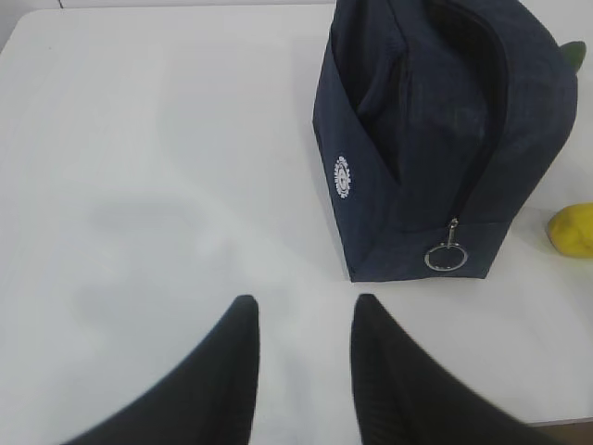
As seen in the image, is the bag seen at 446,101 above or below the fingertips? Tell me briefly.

The bag seen at 446,101 appears above the fingertips in the image.

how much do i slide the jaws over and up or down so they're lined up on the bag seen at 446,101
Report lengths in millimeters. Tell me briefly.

Approximately 81 mm to the right and 36 mm up.

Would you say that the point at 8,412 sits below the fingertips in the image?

Yes.

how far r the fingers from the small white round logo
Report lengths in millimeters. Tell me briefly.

I estimate 247 mm.

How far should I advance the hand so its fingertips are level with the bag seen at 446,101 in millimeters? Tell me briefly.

The bag seen at 446,101 is 161 mm ahead.

